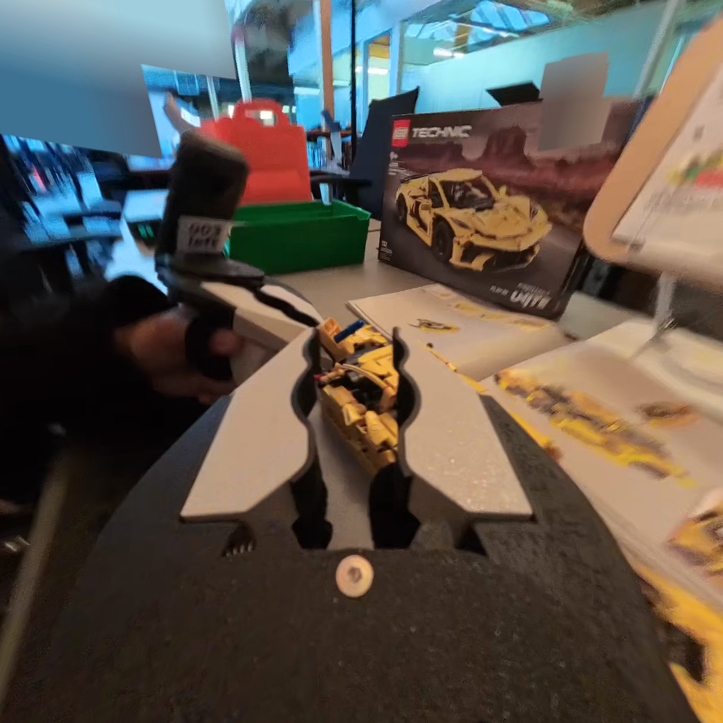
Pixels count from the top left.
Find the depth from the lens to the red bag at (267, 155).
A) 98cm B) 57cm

A

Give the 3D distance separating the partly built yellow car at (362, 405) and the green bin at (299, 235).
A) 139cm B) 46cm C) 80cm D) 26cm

B

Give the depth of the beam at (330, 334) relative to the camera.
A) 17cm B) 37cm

A

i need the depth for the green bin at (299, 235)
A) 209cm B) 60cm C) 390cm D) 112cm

B

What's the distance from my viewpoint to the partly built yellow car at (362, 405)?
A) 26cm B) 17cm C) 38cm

A

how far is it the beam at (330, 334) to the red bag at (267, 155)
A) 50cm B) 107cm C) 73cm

B

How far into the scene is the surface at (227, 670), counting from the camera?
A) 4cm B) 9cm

A

